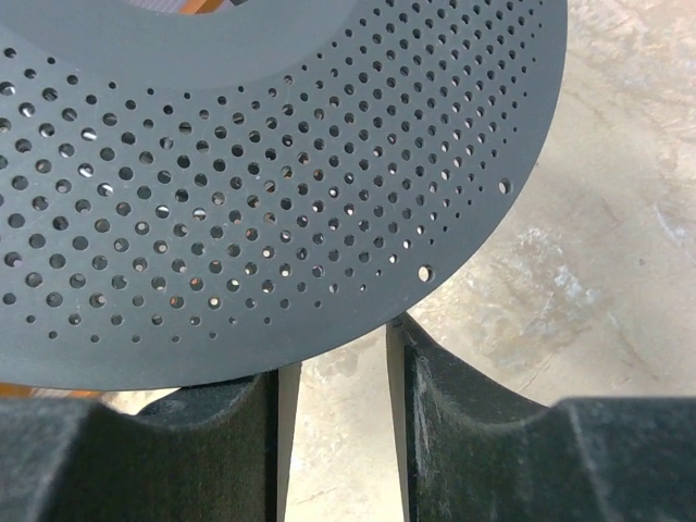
Q: fingertips to the dark perforated spool under 1 inch? Answer yes or no.
A: no
